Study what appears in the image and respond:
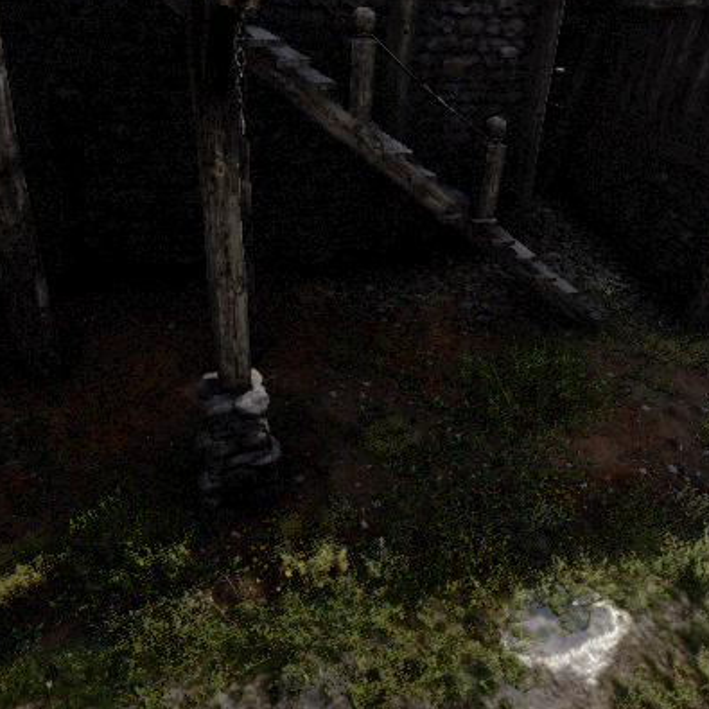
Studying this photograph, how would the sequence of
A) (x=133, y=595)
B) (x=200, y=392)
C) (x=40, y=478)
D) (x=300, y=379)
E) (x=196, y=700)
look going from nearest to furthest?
(x=196, y=700)
(x=133, y=595)
(x=200, y=392)
(x=40, y=478)
(x=300, y=379)

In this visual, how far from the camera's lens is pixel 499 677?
4.58 metres

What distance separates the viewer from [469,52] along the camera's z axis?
8668mm

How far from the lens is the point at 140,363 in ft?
25.7

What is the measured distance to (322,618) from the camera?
15.8 ft

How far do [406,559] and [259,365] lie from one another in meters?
3.52

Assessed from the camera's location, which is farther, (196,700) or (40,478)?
(40,478)

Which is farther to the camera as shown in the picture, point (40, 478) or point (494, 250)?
point (494, 250)

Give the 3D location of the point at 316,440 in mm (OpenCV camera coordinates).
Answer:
(-426, 1000, 6873)

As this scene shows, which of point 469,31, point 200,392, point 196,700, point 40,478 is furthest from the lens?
point 469,31

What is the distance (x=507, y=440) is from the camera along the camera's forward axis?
7100 millimetres

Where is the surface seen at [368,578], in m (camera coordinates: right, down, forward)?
(0.15, 2.05, 5.41)

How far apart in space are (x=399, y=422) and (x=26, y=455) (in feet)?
13.4

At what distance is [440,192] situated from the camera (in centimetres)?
747

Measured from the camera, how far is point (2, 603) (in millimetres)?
4995

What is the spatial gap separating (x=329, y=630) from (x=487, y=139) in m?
6.02

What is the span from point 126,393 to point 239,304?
310 cm

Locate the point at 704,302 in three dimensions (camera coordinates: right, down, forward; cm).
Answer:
(597, -89, 942)

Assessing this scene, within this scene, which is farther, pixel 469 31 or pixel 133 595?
pixel 469 31

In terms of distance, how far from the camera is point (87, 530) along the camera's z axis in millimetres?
5566

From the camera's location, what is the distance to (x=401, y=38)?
8202mm

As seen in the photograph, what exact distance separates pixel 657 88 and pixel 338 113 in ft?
23.7

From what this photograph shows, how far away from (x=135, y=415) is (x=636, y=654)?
5.72 metres
